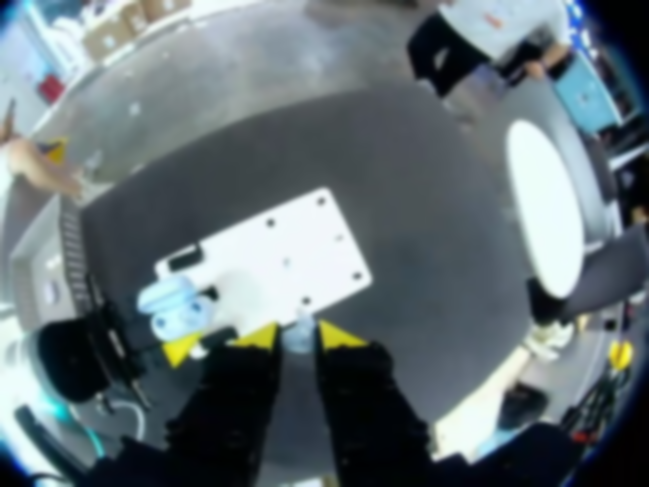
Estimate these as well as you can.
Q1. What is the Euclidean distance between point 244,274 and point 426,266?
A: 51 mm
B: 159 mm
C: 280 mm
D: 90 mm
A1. C

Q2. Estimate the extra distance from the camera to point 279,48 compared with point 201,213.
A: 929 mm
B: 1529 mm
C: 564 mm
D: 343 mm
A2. A

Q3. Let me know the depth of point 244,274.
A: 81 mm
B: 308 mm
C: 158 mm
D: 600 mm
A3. B

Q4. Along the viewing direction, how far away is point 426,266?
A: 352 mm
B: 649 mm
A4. A

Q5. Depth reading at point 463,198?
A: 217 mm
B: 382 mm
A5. B

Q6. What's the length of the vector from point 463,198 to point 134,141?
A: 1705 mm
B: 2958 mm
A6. A

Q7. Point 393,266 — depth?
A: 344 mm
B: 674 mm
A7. A

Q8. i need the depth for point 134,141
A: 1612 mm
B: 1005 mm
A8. B

